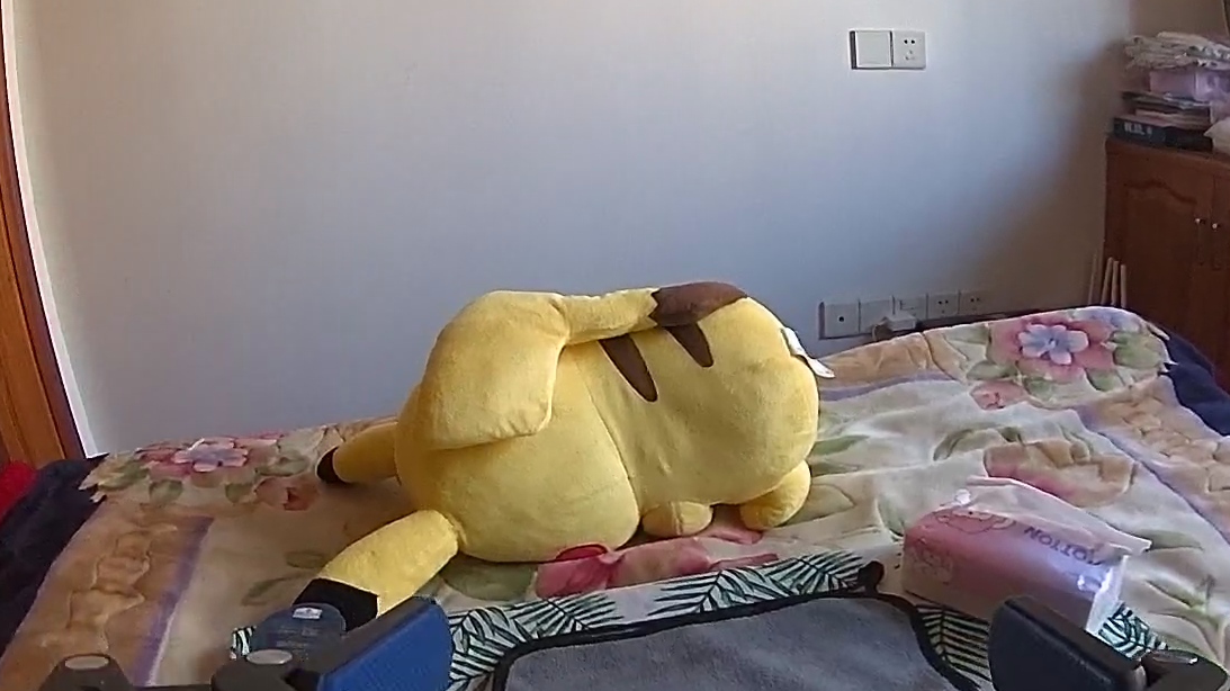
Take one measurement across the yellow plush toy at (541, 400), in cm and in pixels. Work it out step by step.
True size ~ 22.5 cm
Edge pixels: (517, 293), (575, 545)
Apparent size = sqrt((575 - 517)**2 + (545 - 293)**2) = 259 px
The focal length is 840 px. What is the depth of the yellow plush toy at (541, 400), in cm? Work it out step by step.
Distance from the camera = focal length * true size / apparent size = 840 * 22.5 / 259 = 73.0 cm
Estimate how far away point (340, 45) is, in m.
1.41
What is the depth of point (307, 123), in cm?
145.5
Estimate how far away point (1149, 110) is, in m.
1.70
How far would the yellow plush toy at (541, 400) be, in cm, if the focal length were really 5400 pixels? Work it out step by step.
Distance from the camera = focal length * true size / apparent size = 5400 * 22.5 / 259 = 469.1 cm
